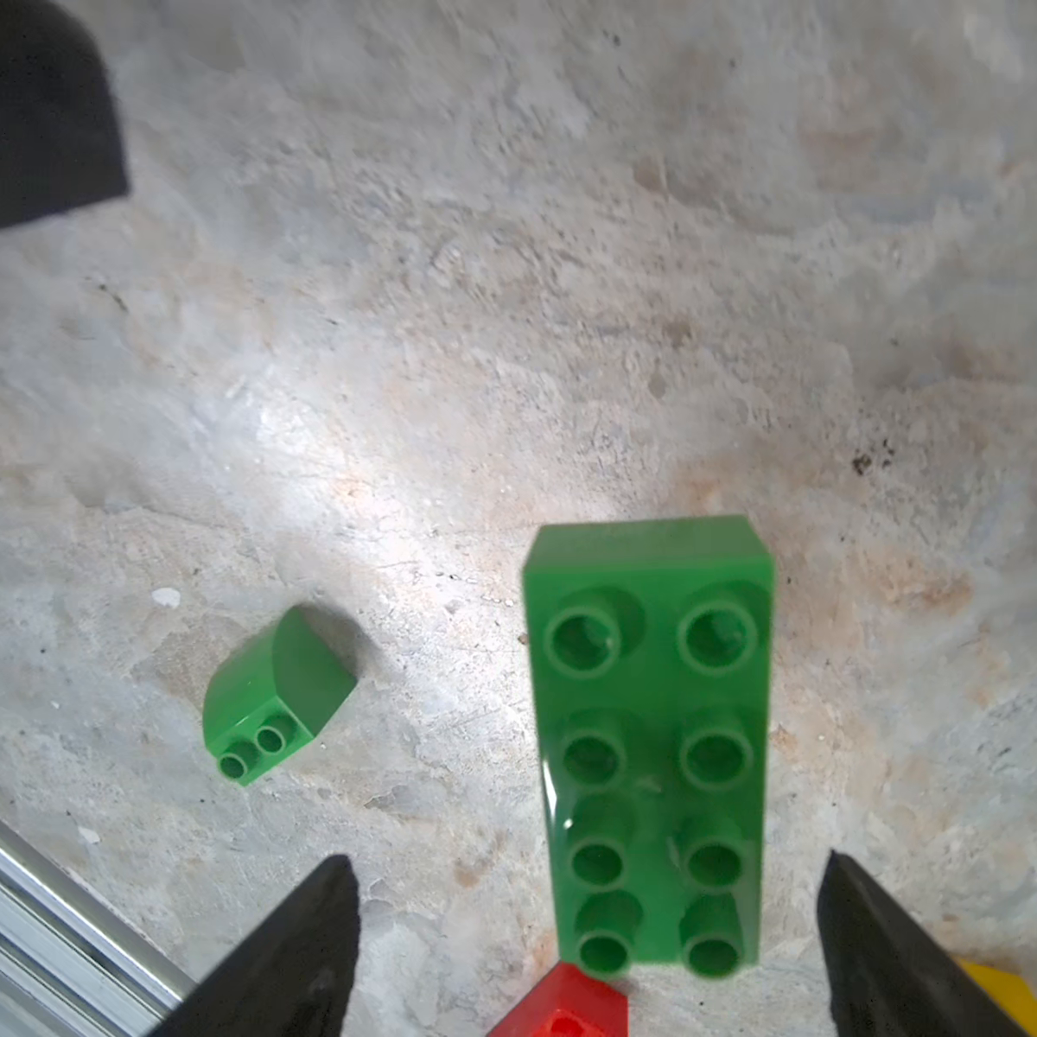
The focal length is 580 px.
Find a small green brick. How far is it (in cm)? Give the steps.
Position in the image: (283, 685)
Endpoints: (233, 656), (305, 744)
Apparent span = √((305 − 233)² + (744 − 656)²) = 114 px
True span ≈ 3.5 cm
Depth = focal length × true span / apparent span = 580 × 3.5 / 114 = 17.8 cm
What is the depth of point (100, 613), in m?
0.195
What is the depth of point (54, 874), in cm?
23.5
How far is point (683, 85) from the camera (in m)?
0.138
